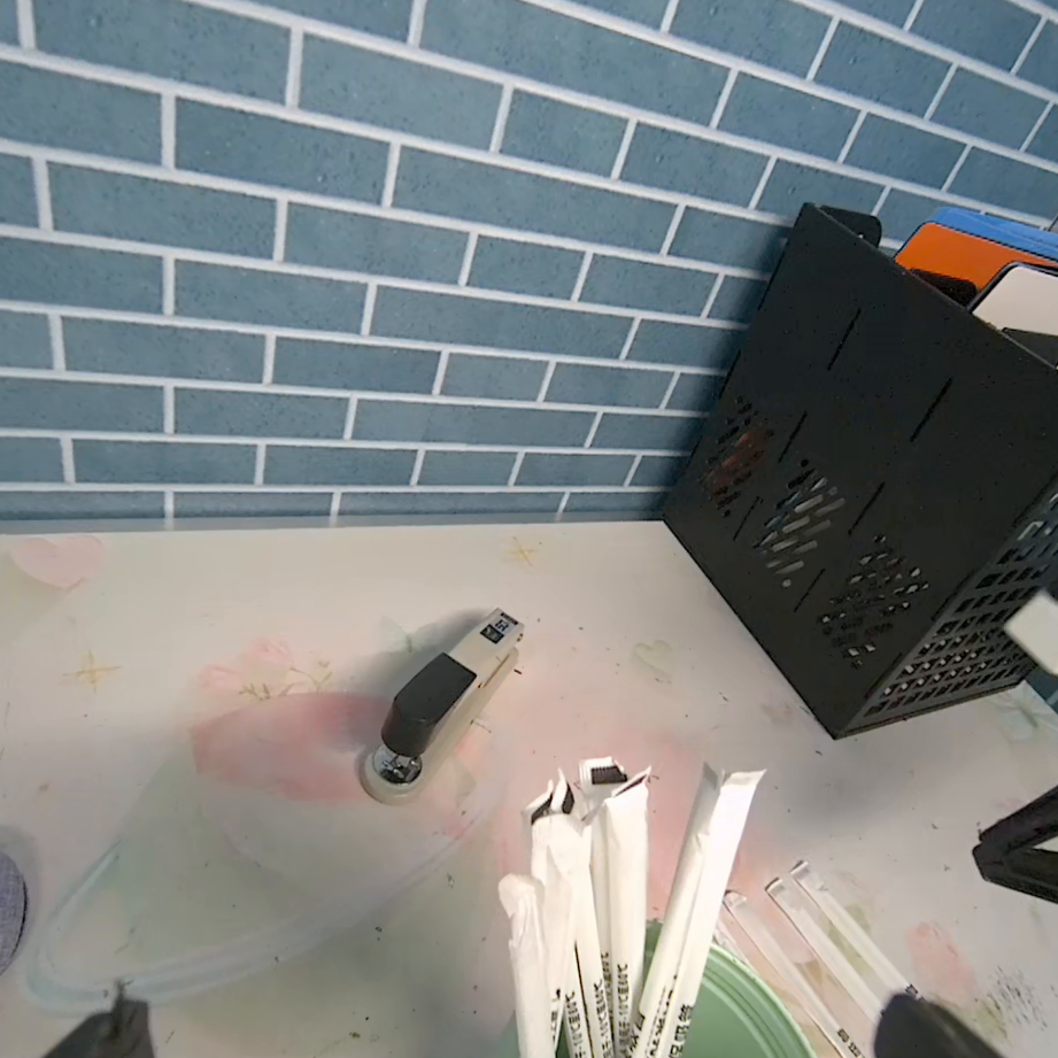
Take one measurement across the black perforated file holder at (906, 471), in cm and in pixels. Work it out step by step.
Physical size: about 26.6 cm
Opposite edges: (787, 677), (980, 322)
Size in pixels = sqrt((980 - 787)^2 + (677 - 322)^2) = 404 px
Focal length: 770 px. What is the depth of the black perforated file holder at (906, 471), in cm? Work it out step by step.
Depth = focal length * physical size / size in pixels = 770 * 26.6 / 404 = 50.7 cm
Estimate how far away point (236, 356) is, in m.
0.500
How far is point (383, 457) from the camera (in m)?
0.596
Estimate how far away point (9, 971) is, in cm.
32.9
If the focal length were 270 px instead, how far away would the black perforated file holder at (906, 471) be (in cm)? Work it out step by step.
Depth = focal length * physical size / size in pixels = 270 * 26.6 / 404 = 17.8 cm
